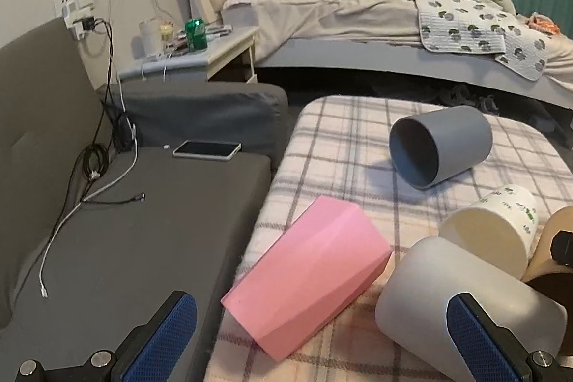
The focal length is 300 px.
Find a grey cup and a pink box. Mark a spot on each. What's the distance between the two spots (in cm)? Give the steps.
Grey cup: at (421, 163), depth ≈ 30.0 cm
Pink box: at (331, 252), depth ≈ 16.7 cm
Offset in the image plane ≈ 12.1 cm
Depth offset = 30.0 - 16.7 = 13.3 cm
Straight-line distance = √(offset in the image plane² + depth offset²) = √(12.1² + 13.3²) = 18.0 cm
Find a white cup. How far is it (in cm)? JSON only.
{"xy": [495, 227], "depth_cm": 17.5}
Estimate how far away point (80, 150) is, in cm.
56.1
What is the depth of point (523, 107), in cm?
147.7
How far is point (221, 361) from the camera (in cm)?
17.1
